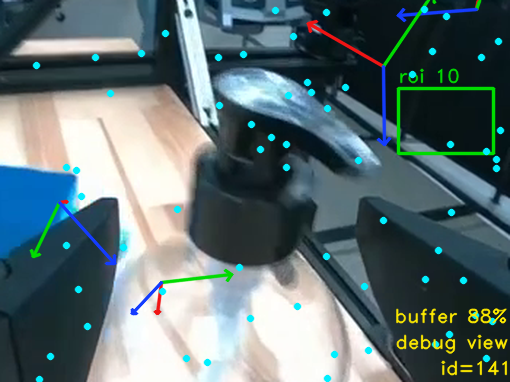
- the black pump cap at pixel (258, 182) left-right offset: right by 0.3 centimeters
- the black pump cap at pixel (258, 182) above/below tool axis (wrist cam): up by 1.0 centimeters
